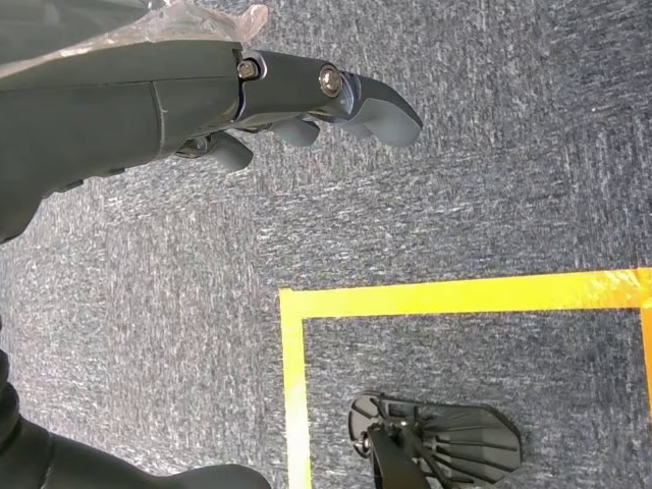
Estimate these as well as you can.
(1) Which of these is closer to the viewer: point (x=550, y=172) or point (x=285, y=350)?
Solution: Point (x=550, y=172).
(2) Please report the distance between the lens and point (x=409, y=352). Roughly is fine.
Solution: 67 cm.
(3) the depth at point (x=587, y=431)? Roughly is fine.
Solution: 56 cm.
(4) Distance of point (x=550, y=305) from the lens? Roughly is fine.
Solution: 59 cm.
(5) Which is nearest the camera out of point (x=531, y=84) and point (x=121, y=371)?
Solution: Point (x=531, y=84).
